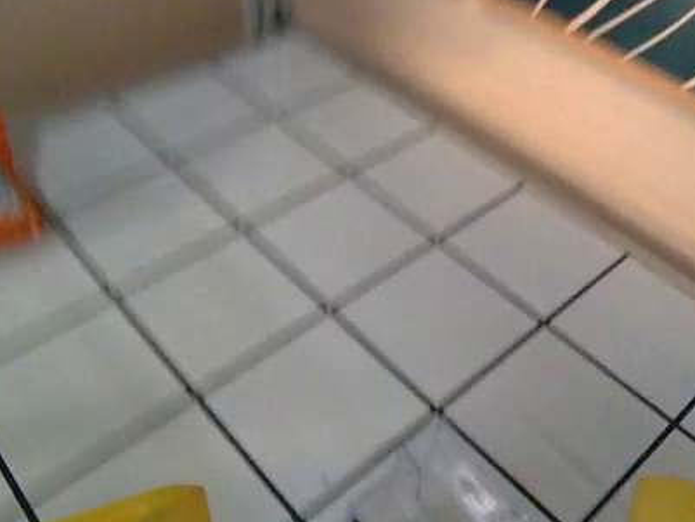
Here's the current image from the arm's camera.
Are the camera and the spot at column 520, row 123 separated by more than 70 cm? No
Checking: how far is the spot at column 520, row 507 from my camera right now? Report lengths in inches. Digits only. 14.0
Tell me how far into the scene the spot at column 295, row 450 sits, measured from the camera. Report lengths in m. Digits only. 0.379
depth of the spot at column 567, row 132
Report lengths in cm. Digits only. 52.3
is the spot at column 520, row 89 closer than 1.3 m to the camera Yes
